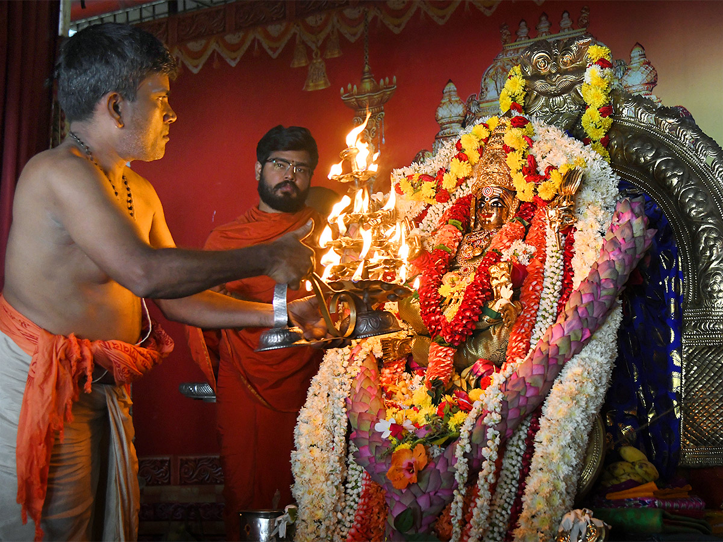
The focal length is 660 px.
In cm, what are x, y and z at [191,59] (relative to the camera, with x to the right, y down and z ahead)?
(-135, -168, 523)

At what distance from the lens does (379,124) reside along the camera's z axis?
452cm

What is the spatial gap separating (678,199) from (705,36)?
3.29 feet

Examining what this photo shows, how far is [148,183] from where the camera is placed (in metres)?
2.68

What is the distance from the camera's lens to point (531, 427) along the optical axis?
9.80ft

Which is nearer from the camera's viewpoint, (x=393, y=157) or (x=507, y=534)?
(x=507, y=534)

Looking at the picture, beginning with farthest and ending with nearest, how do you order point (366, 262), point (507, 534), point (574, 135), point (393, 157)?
point (393, 157)
point (574, 135)
point (507, 534)
point (366, 262)

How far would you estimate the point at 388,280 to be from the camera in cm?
326

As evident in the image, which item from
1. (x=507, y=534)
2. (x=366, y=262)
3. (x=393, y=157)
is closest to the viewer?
(x=366, y=262)

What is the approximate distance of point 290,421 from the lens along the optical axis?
13.5 ft

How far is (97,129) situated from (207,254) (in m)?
0.71

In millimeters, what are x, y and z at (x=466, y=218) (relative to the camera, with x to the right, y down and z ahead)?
(595, -295, 3732)

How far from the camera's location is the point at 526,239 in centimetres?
343

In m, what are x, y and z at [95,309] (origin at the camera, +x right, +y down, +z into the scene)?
(-0.90, 0.13, 2.23)

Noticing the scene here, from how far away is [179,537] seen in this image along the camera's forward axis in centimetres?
442

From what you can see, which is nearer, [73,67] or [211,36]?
[73,67]

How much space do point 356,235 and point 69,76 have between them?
172 cm

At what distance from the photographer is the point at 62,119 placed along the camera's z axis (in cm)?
532

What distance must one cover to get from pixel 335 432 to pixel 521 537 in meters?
1.04

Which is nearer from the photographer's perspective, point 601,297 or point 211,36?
point 601,297

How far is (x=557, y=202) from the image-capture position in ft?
10.9

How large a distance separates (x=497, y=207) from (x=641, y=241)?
2.71ft

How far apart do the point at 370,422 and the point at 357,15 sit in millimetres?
2951
